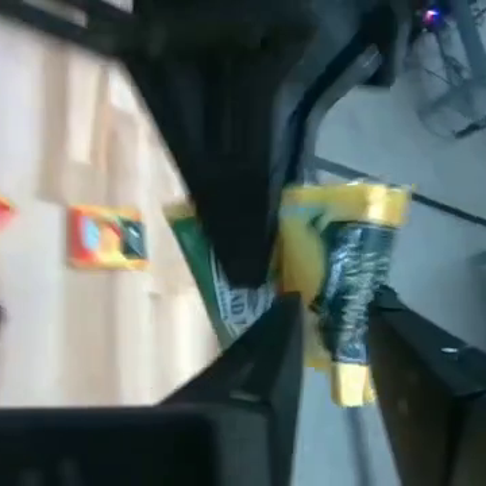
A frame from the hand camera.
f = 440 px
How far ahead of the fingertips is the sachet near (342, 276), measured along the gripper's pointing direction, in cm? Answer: 0.8 cm
